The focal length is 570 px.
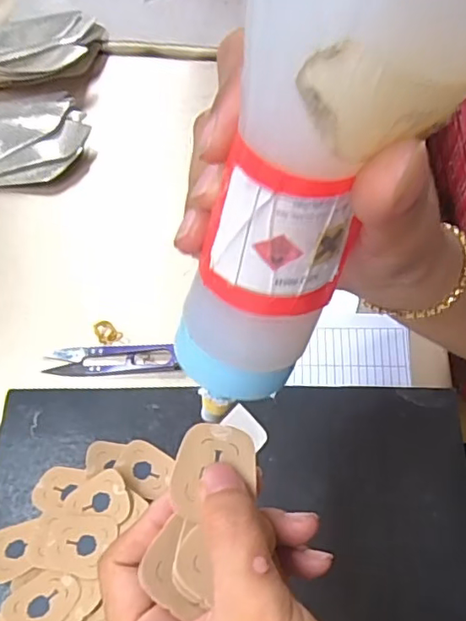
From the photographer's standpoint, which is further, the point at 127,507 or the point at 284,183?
the point at 127,507

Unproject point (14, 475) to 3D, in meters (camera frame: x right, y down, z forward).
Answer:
(-0.135, 0.104, 0.358)

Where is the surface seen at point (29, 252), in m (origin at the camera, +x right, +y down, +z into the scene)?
(-0.159, -0.043, 0.473)

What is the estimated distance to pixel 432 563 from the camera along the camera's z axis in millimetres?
323

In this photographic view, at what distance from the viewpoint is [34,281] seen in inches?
18.13

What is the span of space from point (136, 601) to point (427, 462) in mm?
229

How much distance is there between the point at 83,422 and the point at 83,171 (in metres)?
0.237

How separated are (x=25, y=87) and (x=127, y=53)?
0.104 metres

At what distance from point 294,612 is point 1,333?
0.333 meters

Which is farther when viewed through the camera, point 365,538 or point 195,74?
point 195,74

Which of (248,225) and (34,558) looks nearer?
(248,225)

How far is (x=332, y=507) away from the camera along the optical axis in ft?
1.118

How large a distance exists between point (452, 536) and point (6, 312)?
355 millimetres

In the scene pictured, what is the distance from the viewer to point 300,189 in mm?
140

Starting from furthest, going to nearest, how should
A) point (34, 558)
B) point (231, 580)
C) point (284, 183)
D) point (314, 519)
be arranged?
point (34, 558) → point (314, 519) → point (231, 580) → point (284, 183)

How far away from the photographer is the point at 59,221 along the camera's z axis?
1.619 ft

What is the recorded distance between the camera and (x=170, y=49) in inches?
22.94

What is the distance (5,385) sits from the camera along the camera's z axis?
420mm

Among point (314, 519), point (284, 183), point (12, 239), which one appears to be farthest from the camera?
point (12, 239)

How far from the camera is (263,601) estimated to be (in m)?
0.171

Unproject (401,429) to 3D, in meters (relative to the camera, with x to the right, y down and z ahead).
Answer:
(0.112, 0.080, 0.361)

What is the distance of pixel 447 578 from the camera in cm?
31.8

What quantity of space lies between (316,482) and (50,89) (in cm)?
42.7
